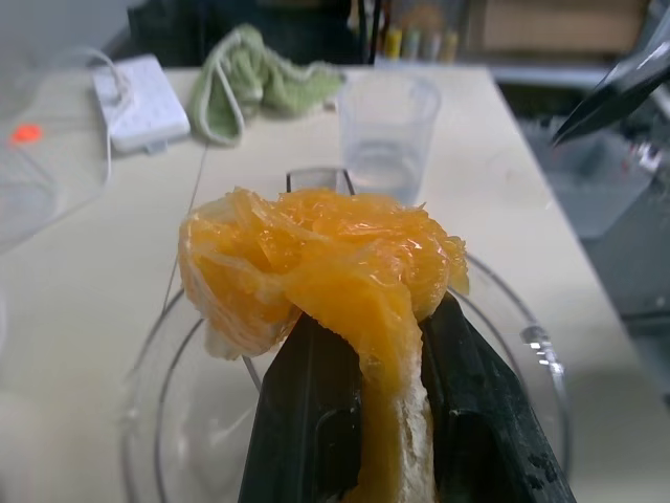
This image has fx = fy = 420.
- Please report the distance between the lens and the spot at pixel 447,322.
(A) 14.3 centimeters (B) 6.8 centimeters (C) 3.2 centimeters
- B
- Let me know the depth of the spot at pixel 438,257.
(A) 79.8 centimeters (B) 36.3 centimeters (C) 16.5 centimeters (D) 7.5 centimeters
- D
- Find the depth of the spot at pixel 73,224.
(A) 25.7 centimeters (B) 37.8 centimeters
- B
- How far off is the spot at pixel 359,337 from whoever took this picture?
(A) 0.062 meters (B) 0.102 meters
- A
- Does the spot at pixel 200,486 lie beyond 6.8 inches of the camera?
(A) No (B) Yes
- B
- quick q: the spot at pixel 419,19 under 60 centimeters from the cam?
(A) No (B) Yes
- A
